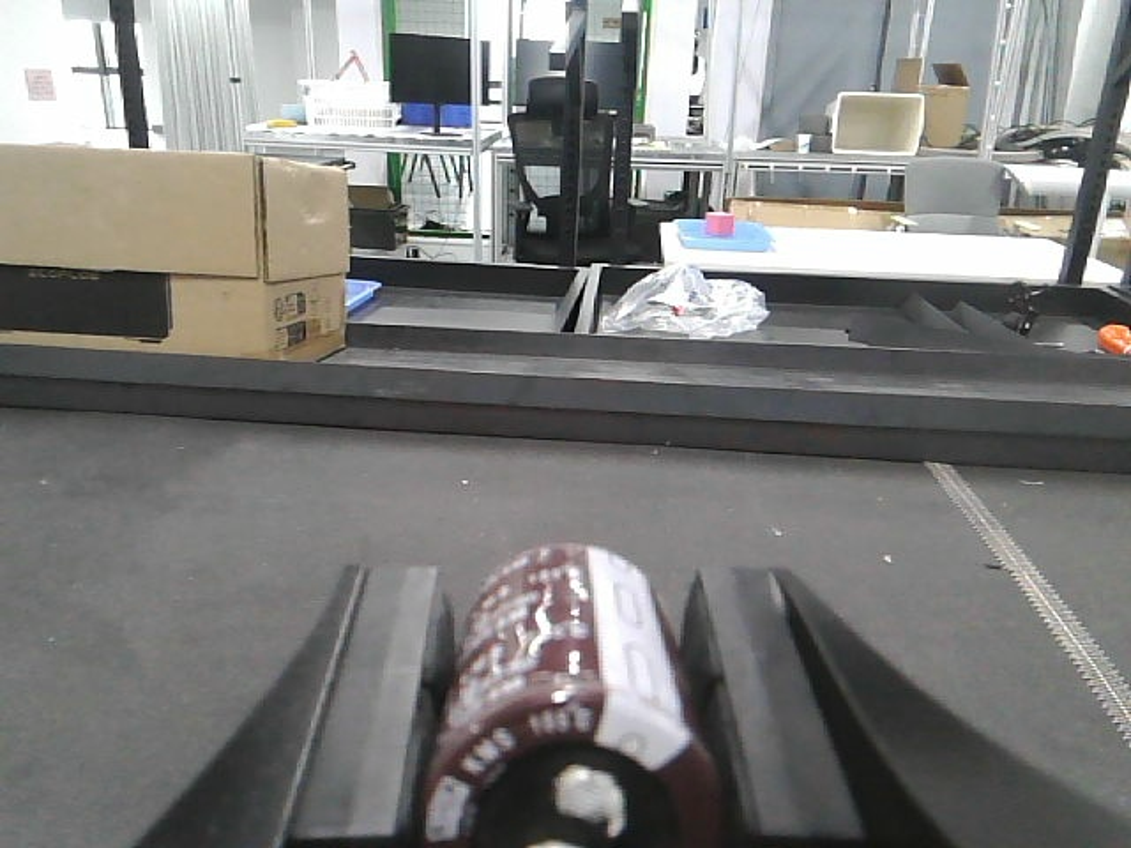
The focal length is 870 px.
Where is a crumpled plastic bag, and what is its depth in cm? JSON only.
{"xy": [688, 302], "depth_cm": 152.3}
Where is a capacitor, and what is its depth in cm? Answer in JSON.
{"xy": [566, 709], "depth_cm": 8.3}
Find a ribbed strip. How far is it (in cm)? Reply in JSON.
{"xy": [1025, 585], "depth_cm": 70.3}
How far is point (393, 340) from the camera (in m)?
1.17
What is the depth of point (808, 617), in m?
0.10
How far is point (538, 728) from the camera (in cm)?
8.3
